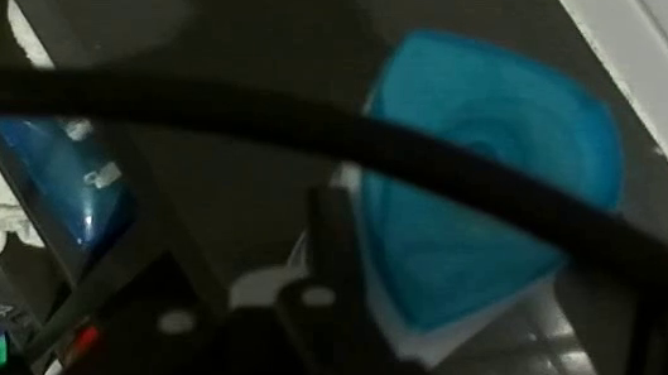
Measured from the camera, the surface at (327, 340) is 11 cm away.
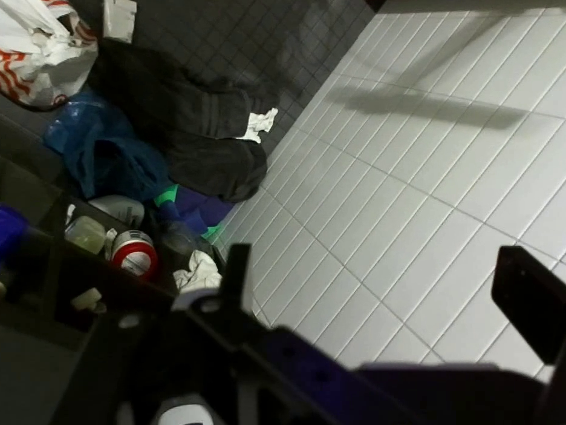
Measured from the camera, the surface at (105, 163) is 119 cm away.
